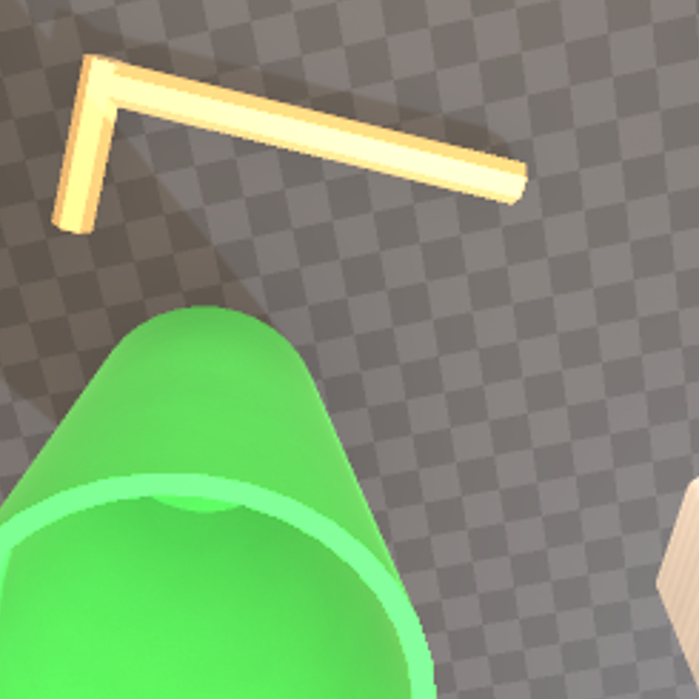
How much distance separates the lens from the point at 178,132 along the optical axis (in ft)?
0.79

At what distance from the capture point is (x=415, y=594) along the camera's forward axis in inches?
10.89

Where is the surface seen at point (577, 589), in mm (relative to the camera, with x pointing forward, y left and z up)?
(279, -51, -54)

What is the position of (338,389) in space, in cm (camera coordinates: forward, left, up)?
(25.9, 0.3, -0.9)

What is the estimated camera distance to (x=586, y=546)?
0.28m

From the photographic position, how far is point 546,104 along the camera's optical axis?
0.24 meters

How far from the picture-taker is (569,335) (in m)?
0.26

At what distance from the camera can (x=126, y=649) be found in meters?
0.21

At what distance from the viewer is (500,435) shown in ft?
0.87

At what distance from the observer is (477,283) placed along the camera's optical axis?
254 mm
